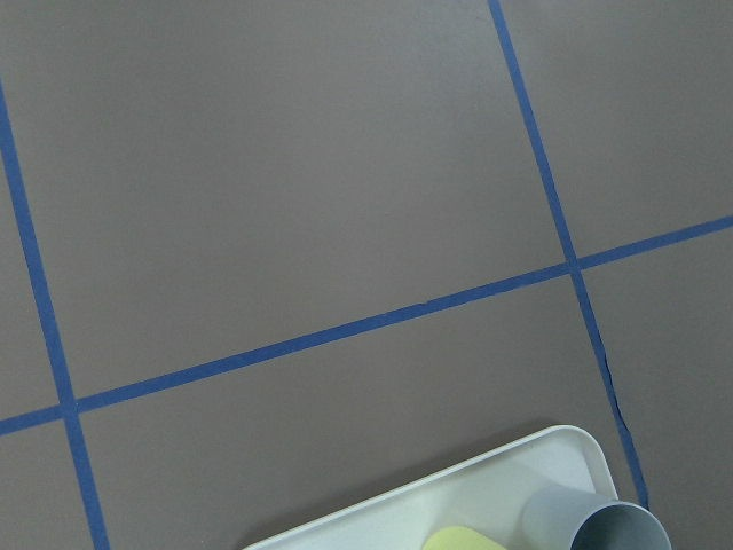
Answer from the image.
Which is closest to the camera between point (440, 154) and point (195, 529)? -> Point (195, 529) is nearer the lens.
How far is point (229, 92) located from point (515, 426)? Measure in mm. -> My estimate is 345 mm.
Estimate the distance from the camera to point (229, 92). Measure in mm. -> 414 mm.
Give me the range from the camera to point (281, 499). Measure in mm. -> I'd estimate 387 mm.
